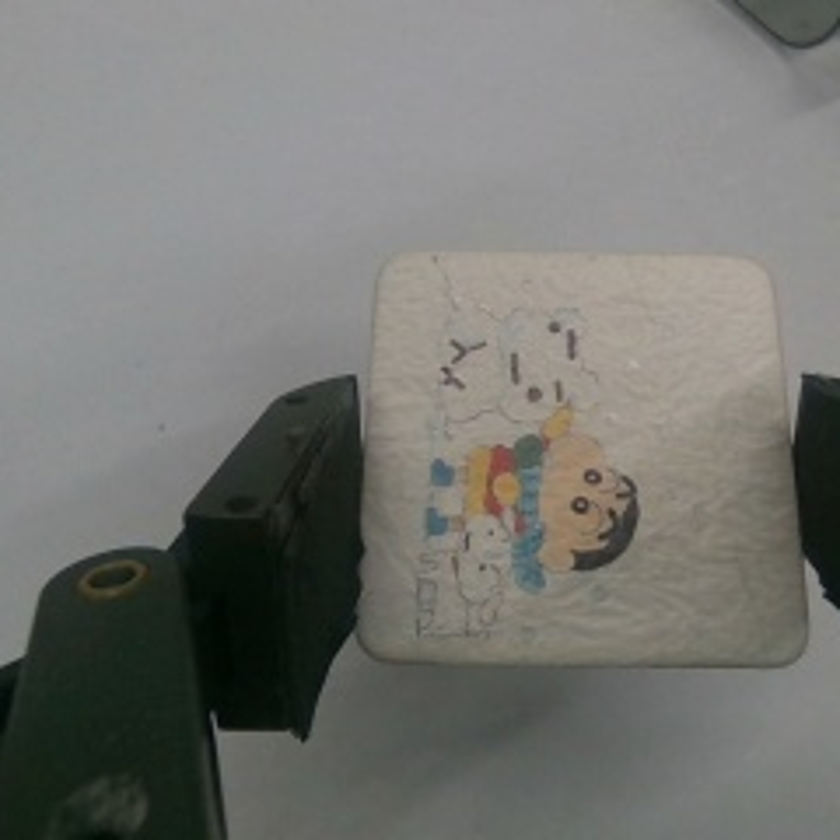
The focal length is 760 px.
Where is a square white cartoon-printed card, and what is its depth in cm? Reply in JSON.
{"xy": [579, 523], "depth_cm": 8.7}
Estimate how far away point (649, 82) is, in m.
0.207
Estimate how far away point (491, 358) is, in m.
0.093
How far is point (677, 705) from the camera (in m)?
0.133
